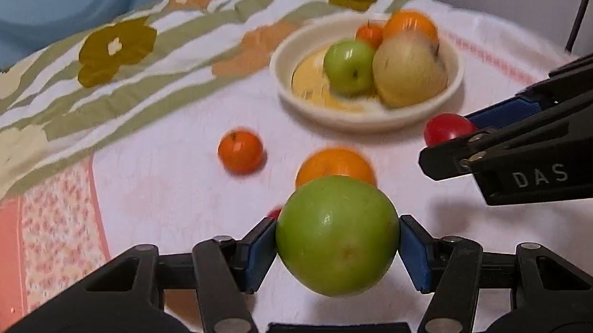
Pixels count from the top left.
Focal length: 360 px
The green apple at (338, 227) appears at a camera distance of 12.3 cm.
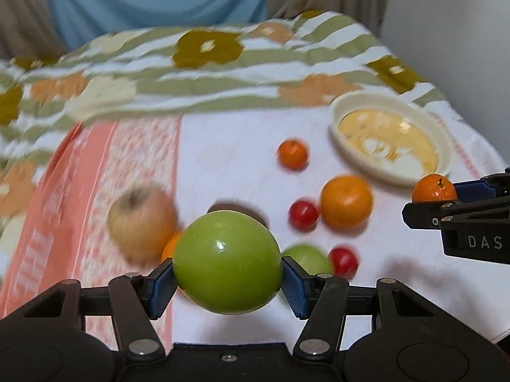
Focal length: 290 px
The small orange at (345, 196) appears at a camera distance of 27.1 cm.
